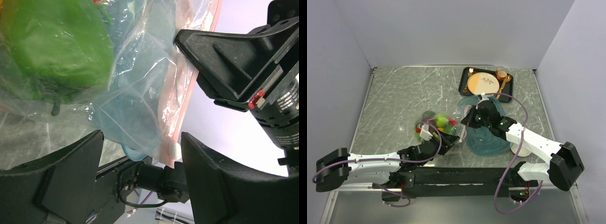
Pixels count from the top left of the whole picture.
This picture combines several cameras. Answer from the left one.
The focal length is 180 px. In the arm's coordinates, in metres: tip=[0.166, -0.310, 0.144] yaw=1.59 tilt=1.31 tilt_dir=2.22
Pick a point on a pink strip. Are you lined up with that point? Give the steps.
Pink strip: pixel (187, 93)
Spot straight below the gripper: (28, 118)
Offset right in the picture ≈ 0.037 m
Offset up in the picture ≈ 0.030 m
Picture right, in the arm's axes = (cos(yaw), sin(yaw)) = (cos(1.59), sin(1.59)) = (-0.019, 1.000)
Picture up, in the arm's axes = (-sin(yaw), cos(yaw)) = (-1.000, -0.019)
Move = offset right × picture right + offset up × picture up = 0.037 × (-0.019, 1.000) + 0.030 × (-1.000, -0.019) = (-0.031, 0.036) m
Goal = tip + move = (0.166, -0.310) + (-0.031, 0.036) = (0.135, -0.274) m
Length of the move = √((-0.031)² + 0.036²) = 0.048 m
Lined up (within 0.02 m)? 0.048 ≥ 0.02, so no
